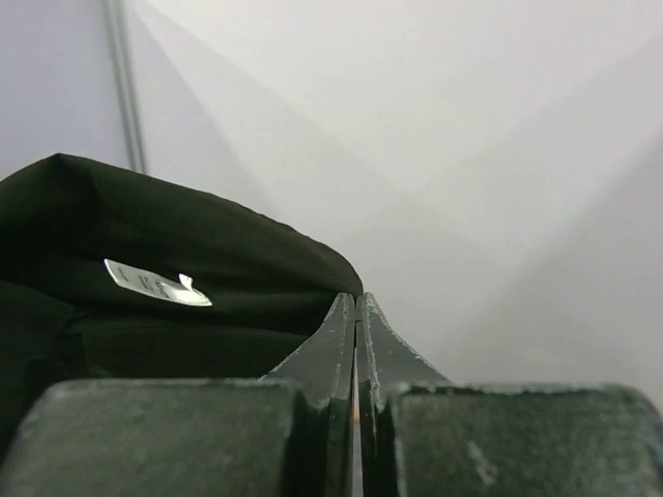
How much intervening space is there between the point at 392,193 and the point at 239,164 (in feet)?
1.11

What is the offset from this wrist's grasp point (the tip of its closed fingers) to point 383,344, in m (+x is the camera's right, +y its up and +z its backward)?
(0.003, -0.004, 0.052)

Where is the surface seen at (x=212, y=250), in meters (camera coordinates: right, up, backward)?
(-0.044, -0.001, -0.171)

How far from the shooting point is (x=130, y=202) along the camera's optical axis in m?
0.18

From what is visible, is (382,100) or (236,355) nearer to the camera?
(236,355)

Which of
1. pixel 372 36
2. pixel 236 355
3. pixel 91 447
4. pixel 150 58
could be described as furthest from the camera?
pixel 150 58

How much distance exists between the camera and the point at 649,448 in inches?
1.17

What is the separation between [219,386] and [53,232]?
0.578ft

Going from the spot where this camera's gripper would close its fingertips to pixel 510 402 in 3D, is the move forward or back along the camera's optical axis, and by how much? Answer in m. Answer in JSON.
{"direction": "back", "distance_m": 0.117}

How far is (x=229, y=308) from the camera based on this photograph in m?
0.17

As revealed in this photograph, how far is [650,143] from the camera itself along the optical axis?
2.028ft

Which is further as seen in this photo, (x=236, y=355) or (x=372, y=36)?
(x=372, y=36)

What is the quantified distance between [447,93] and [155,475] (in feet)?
2.54

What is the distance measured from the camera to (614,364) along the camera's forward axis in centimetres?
72.1

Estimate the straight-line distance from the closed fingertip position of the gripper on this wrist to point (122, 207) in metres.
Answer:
0.10

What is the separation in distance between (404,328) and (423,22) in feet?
1.82

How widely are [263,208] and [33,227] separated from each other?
30.92 inches

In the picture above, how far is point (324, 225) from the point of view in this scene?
2.965 feet

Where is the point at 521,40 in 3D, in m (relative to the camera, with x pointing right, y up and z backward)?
(0.288, 0.315, -0.657)

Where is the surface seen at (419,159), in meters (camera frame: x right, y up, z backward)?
(0.155, 0.156, -0.781)

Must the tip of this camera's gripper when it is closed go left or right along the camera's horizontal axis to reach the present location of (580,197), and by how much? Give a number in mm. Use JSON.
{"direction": "right", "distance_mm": 385}

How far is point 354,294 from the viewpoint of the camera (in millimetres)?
156

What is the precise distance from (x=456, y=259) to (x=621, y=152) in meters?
0.31

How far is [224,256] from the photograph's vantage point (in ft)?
0.56

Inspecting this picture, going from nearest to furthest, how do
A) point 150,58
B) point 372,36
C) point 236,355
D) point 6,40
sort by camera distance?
point 236,355, point 372,36, point 6,40, point 150,58

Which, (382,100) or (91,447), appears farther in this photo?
(382,100)

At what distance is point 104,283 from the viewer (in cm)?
18.0
